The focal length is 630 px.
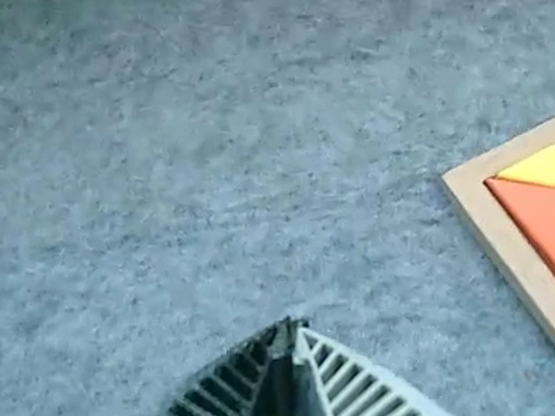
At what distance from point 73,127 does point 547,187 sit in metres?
0.187

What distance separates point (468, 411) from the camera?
178 millimetres

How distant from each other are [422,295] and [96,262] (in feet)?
0.380

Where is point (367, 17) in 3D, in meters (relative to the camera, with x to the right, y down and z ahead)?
(0.038, -0.080, 0.270)

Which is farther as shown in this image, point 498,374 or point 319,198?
point 319,198

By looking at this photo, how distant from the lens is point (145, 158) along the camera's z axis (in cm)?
25.4

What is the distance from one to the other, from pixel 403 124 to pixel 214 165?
73 mm

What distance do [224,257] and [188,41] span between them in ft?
0.367

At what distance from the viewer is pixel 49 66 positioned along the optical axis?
0.971ft

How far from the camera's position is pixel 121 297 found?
221mm

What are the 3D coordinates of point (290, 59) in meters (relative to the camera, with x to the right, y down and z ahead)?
(0.005, -0.061, 0.266)

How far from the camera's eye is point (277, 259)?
0.217m

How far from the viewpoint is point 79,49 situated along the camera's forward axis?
0.298 m

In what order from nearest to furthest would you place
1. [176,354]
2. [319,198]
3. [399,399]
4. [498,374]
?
[399,399], [498,374], [176,354], [319,198]

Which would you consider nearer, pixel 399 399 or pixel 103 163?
pixel 399 399

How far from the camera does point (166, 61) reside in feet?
0.922

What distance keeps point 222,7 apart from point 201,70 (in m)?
0.038

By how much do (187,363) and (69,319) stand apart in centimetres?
4.7

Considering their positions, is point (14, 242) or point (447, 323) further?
point (14, 242)

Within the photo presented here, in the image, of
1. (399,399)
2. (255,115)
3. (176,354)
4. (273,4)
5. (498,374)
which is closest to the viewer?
(399,399)

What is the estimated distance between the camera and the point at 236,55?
0.274 metres

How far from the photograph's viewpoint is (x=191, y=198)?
23.8 centimetres

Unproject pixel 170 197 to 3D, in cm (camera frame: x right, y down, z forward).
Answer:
(-4.0, -0.4, 24.1)
